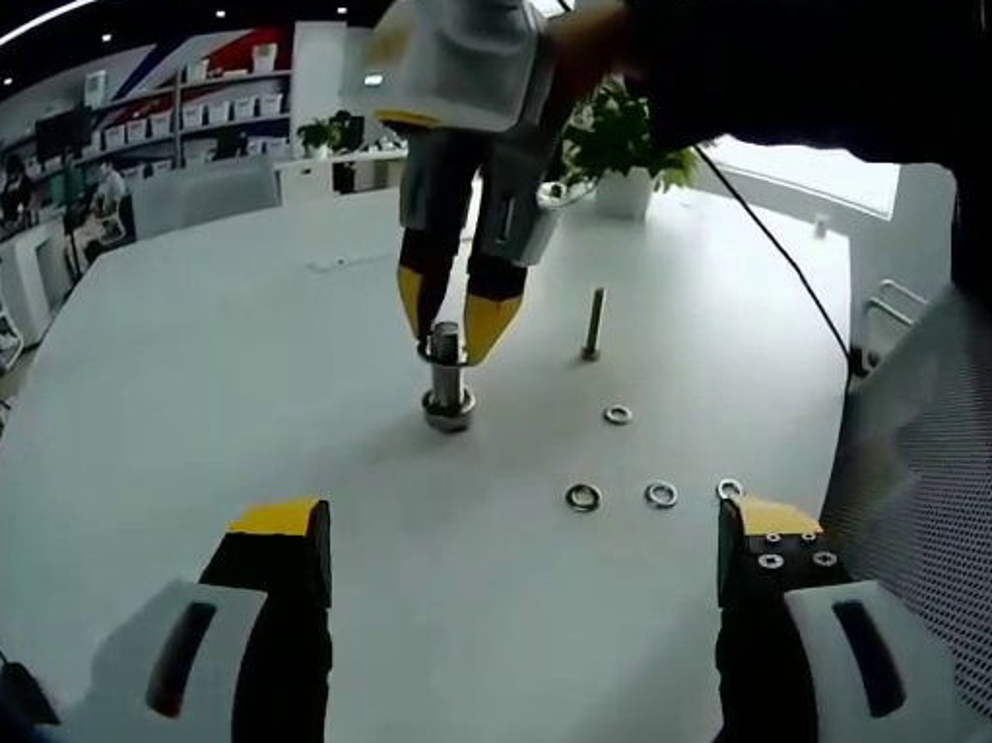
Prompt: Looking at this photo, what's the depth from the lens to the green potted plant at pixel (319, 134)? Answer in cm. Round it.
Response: Around 277 cm.

